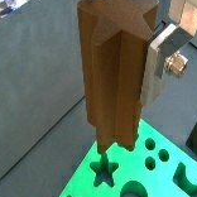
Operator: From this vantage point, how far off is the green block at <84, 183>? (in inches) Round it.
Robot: Around 15 in.
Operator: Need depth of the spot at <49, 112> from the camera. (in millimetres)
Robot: Depth: 477 mm.
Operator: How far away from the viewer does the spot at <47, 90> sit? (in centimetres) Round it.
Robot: About 47 cm.
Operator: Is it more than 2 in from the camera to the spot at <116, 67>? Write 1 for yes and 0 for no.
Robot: 1
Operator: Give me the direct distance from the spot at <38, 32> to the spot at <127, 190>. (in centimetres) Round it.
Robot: It's about 31 cm.
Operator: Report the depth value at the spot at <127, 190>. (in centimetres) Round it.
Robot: The spot at <127, 190> sits about 39 cm away.
